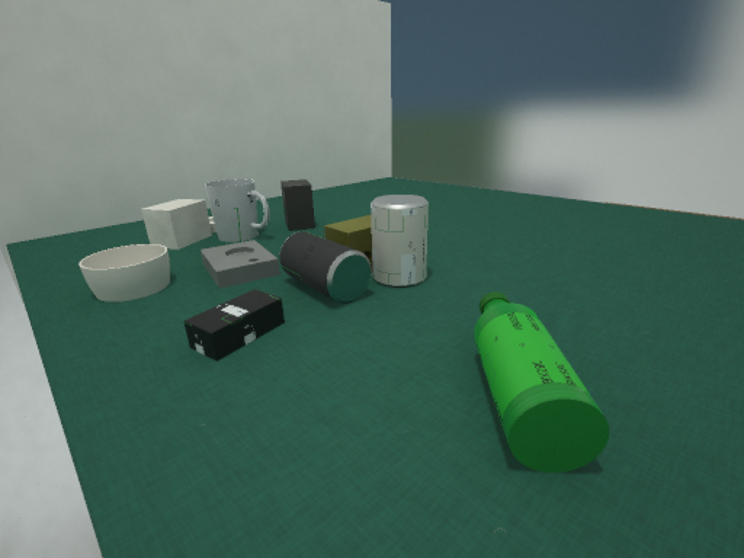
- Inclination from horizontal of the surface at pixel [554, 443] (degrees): 90
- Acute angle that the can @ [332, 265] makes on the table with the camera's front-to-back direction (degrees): 39
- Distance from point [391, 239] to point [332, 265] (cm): 8.9
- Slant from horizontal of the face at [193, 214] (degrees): 90
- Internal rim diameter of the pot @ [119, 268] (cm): 9.7
